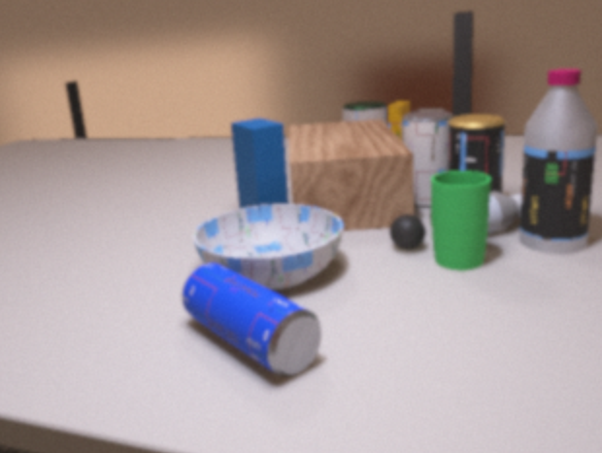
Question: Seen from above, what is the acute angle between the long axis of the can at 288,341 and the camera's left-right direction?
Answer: 49°

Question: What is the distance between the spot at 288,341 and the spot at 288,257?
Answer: 126 millimeters

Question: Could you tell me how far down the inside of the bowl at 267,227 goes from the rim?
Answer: 41 millimeters

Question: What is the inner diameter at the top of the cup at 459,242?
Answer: 52 millimeters

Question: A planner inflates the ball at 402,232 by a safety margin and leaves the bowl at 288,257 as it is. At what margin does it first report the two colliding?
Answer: 63 millimeters

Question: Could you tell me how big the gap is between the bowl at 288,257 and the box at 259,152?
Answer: 11 millimeters

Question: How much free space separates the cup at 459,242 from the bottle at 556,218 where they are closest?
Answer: 55 millimeters

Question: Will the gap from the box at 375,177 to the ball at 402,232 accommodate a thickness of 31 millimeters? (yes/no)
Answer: yes

